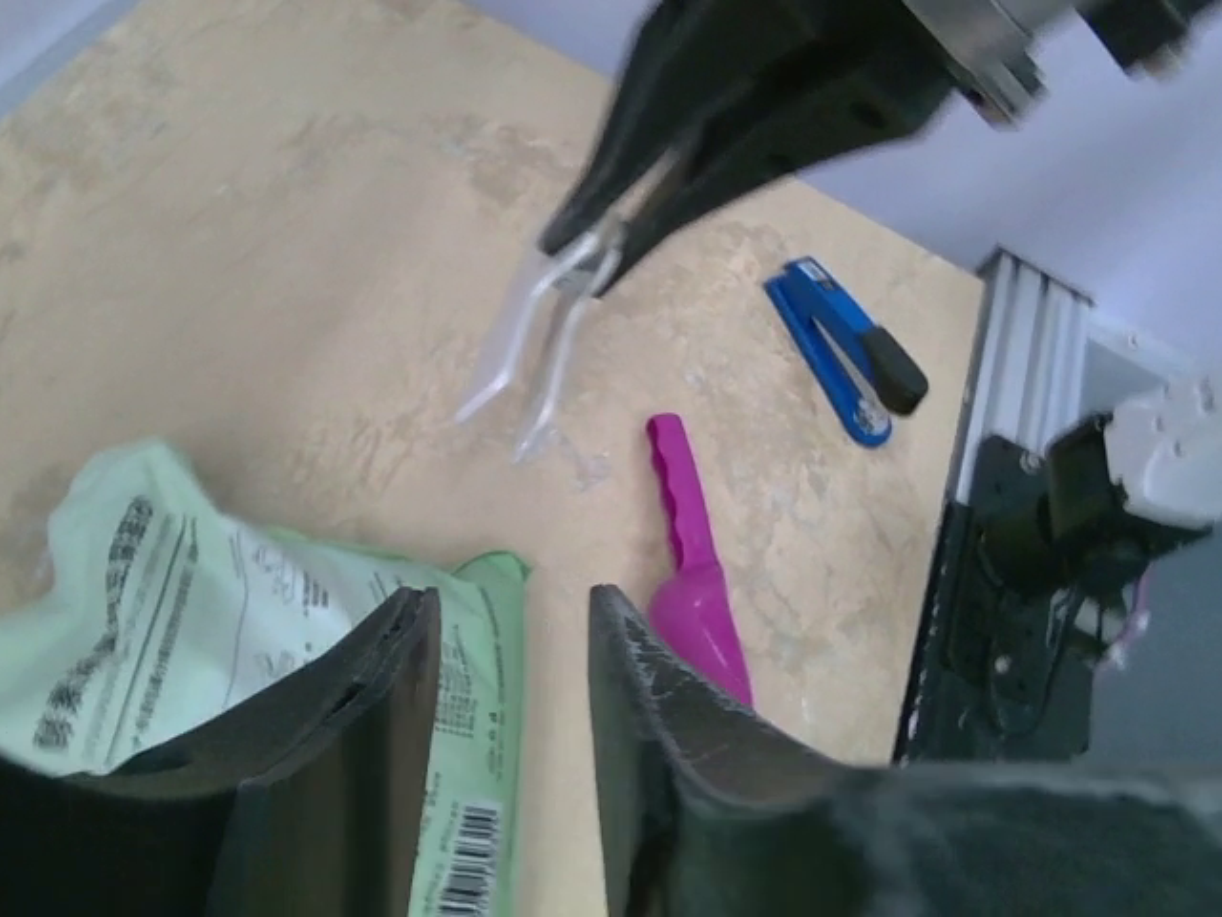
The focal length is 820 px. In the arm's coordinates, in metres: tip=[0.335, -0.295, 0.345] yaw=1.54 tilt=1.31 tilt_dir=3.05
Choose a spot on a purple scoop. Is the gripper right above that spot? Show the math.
Purple scoop: pixel (692, 616)
Spot straight below the gripper: (407, 790)
Error right in the image ≈ 0.146 m
Error up in the image ≈ 0.090 m
Image right, in the arm's axes = (cos(yaw), sin(yaw)) = (cos(1.54), sin(1.54)) = (0.031, 1.000)
Image up, in the arm's axes = (-sin(yaw), cos(yaw)) = (-1.000, 0.031)
Move = error right * image right + error up * image up = 0.146 * (0.031, 1.000) + 0.090 * (-1.000, 0.031) = (-0.085, 0.149) m
New position = tip + move = (0.335, -0.295) + (-0.085, 0.149) = (0.250, -0.146) m
Length of the move = sqrt((-0.085)^2 + 0.149^2) = 0.172 m
Lined up (within 0.02 m)? 0.172 >= 0.02, so no
